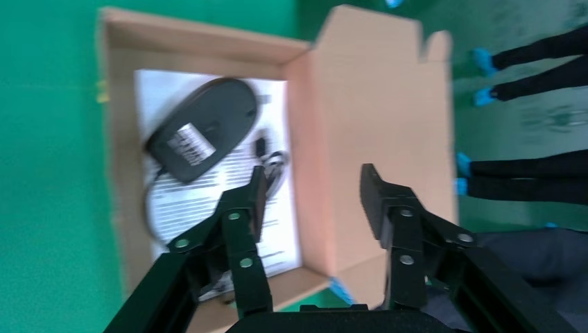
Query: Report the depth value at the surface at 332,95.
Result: The depth is 303 millimeters.
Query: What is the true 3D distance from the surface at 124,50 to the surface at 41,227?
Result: It's about 153 millimeters.
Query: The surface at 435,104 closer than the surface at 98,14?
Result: nope
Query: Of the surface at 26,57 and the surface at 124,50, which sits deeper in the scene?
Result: The more distant is the surface at 124,50.
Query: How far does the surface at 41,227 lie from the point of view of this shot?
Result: Maybe 217 millimeters.
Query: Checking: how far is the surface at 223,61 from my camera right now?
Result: Somewhere near 302 millimeters.
